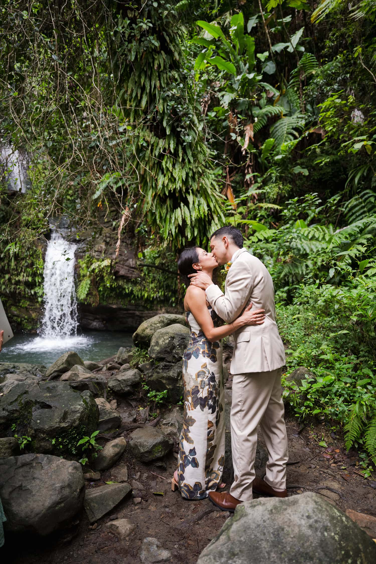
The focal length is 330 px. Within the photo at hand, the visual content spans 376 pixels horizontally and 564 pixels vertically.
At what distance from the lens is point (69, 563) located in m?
2.02

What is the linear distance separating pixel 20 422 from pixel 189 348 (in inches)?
63.7

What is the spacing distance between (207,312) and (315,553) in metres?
1.59

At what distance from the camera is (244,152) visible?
7387 millimetres

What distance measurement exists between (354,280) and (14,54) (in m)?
5.07

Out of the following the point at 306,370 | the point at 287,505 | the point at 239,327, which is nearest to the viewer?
the point at 287,505

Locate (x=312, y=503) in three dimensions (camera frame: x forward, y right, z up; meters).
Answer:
(1.58, 0.60, -1.07)

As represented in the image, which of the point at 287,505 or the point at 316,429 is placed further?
the point at 316,429

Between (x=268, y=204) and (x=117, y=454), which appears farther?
(x=268, y=204)

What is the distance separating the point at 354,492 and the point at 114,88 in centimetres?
533

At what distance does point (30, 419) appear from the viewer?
2791mm

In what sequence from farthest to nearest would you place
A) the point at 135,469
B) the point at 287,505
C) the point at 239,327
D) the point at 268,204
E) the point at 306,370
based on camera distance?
the point at 268,204
the point at 306,370
the point at 135,469
the point at 239,327
the point at 287,505

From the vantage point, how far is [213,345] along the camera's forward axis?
2.68m

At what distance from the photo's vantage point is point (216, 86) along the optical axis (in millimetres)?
7812

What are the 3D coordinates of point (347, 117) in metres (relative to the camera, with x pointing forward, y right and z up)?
(6.32, 3.09, 3.17)

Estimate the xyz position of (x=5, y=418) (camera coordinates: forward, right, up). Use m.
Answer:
(2.89, -1.61, -1.21)

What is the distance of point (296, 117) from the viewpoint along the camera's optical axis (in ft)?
25.3

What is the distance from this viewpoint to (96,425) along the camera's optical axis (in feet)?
9.89

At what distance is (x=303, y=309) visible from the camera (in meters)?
5.04

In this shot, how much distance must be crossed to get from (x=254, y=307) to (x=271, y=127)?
22.9 ft

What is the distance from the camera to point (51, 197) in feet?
15.1

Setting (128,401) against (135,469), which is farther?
(128,401)

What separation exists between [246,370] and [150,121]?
3700mm
